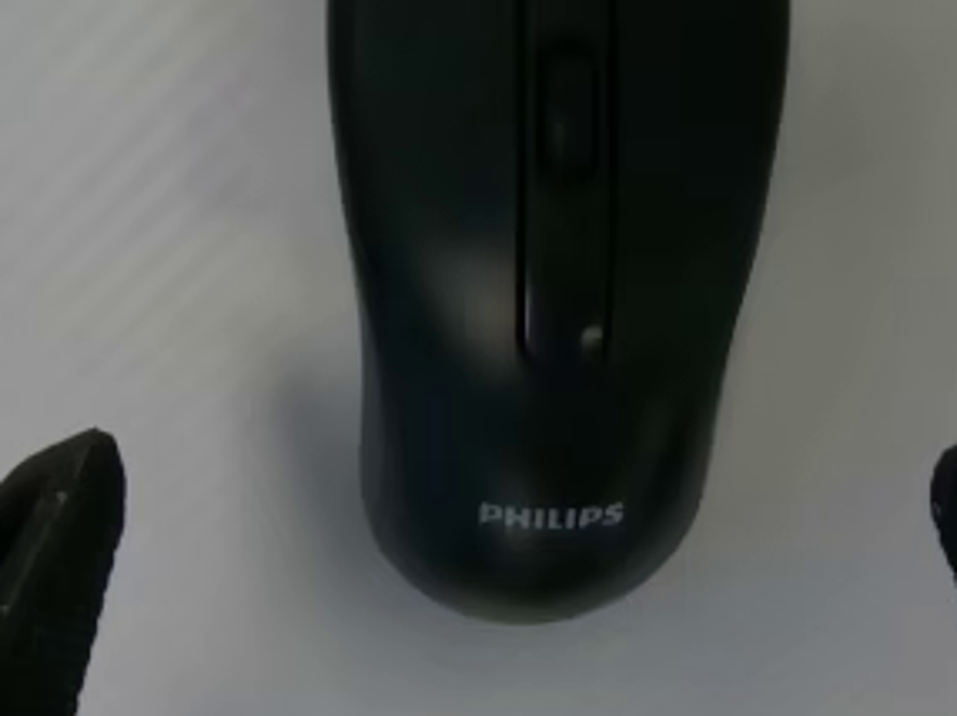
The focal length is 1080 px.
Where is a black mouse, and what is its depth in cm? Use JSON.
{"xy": [557, 38], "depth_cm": 12.8}
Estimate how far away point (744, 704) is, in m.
0.21
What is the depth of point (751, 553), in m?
0.20
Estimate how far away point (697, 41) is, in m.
0.13
